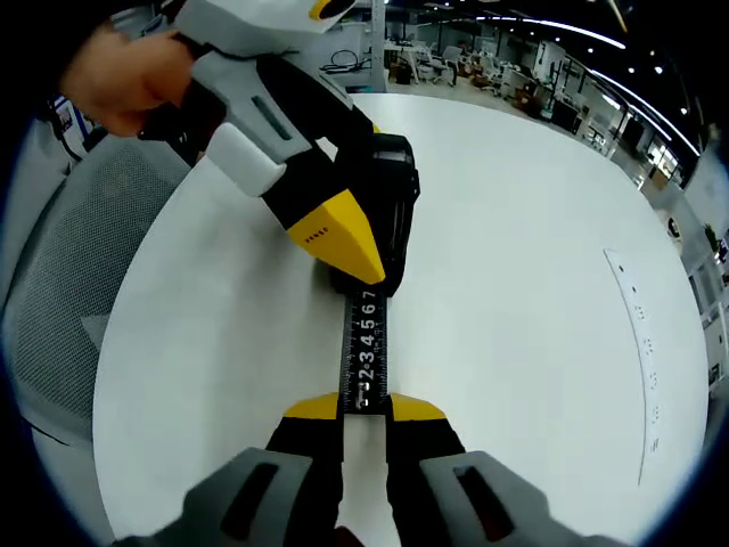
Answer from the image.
The camera sees the surface at (423, 375) at a depth of 13.3 cm.
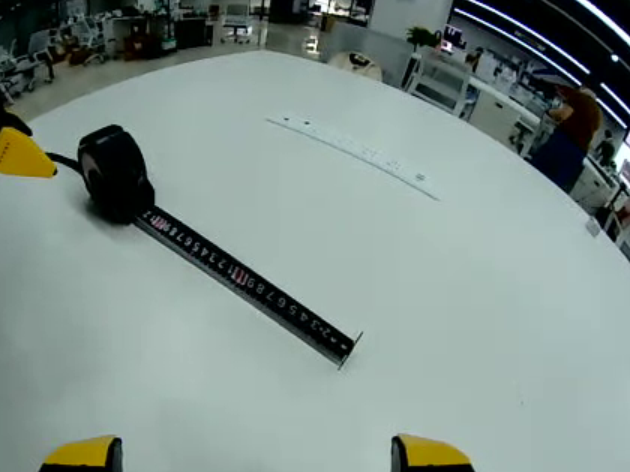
The camera sees the surface at (288, 342) at a depth of 27.3 cm.
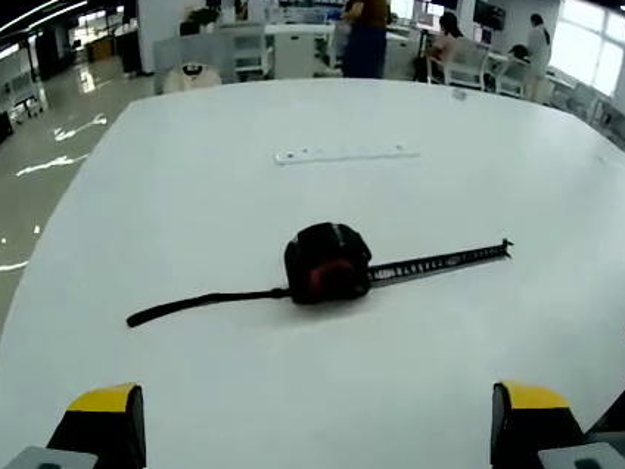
The camera sees the surface at (325, 201) at a depth of 47.2 cm.
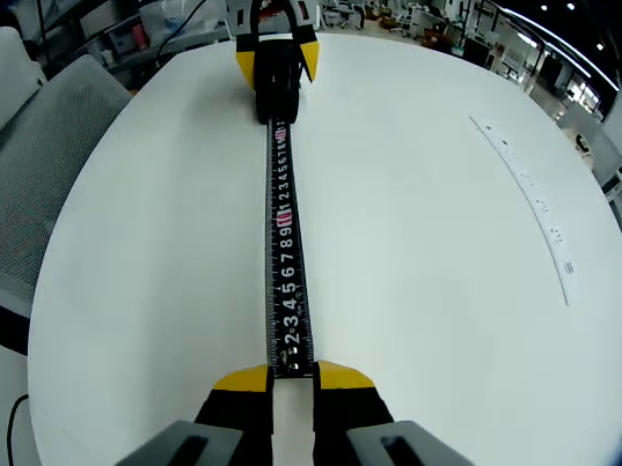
The camera sees the surface at (209, 241) at a depth of 16.9 cm.
